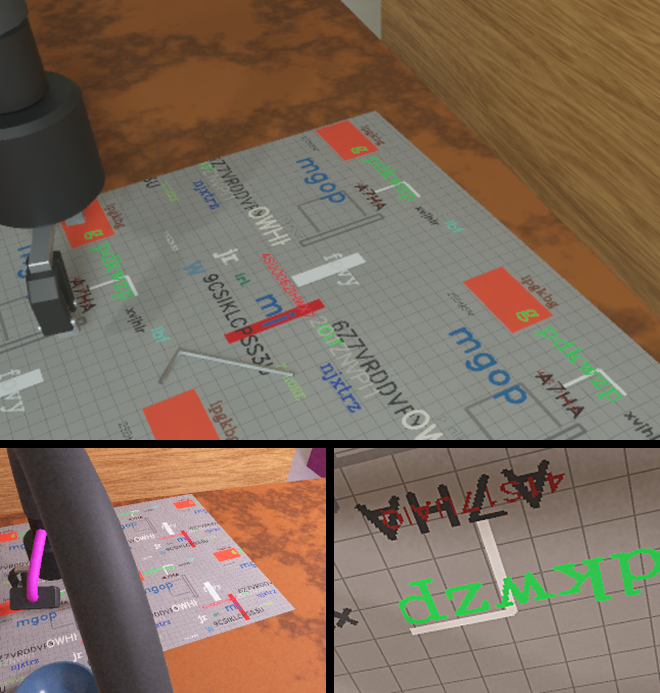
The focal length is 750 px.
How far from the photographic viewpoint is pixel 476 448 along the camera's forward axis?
12.6 centimetres

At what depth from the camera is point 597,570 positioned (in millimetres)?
148

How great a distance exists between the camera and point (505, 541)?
0.465ft

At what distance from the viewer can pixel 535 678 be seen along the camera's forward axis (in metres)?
0.171

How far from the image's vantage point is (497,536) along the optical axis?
0.461 ft

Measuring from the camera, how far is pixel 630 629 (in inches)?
6.34

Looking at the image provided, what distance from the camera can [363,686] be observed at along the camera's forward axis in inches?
6.69

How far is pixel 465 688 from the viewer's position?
17.2 cm
